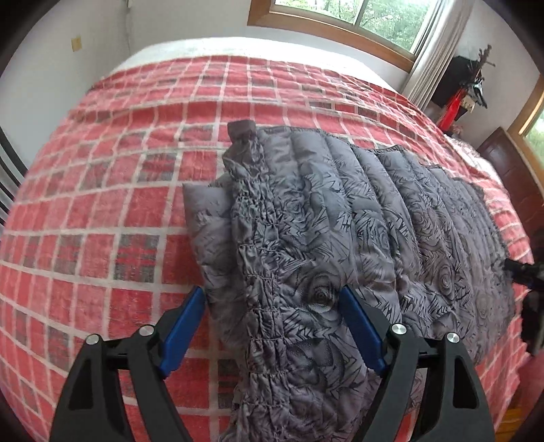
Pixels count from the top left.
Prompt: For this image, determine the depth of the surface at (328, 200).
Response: 15 centimetres.

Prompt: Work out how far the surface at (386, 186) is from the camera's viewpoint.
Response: 17 centimetres.

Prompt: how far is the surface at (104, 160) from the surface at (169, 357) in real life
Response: 26 centimetres.

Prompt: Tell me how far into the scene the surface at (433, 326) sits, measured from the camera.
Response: 12 centimetres.

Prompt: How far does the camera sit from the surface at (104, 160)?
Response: 20 centimetres.

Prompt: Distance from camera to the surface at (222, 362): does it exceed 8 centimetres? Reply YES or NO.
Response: YES.

